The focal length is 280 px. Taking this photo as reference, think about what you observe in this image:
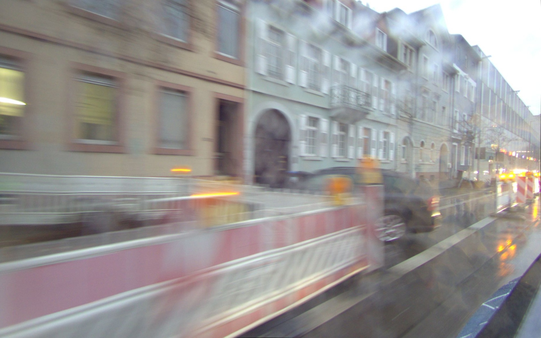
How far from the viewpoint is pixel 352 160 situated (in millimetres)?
16957

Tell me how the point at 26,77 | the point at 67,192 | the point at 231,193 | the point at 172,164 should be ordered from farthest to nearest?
the point at 231,193 → the point at 172,164 → the point at 26,77 → the point at 67,192

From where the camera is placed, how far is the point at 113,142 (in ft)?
27.6

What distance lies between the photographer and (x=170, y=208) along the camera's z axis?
699cm

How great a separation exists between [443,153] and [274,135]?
25.2 m

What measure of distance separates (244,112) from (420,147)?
18735 mm

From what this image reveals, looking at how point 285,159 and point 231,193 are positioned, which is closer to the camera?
point 231,193

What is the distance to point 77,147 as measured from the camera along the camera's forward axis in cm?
765

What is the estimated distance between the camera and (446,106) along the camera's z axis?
2893cm

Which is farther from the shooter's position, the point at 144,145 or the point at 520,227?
the point at 520,227

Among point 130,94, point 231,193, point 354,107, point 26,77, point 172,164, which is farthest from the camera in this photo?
point 354,107

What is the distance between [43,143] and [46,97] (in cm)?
114

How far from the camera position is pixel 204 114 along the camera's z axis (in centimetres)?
1022

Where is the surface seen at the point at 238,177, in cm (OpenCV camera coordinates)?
(-115, 45, 1143)

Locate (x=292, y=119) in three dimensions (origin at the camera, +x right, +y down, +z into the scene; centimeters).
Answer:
(122, -214, 1331)

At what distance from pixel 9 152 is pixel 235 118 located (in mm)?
7119

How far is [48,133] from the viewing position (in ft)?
23.8

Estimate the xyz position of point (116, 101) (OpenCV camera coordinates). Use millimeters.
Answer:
(-4552, -1867, 8467)

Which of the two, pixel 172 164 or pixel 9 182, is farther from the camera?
pixel 172 164

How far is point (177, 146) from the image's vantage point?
9.75 meters

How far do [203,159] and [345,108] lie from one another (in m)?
8.88

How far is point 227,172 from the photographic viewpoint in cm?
1199

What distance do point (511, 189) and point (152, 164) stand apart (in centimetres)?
1277
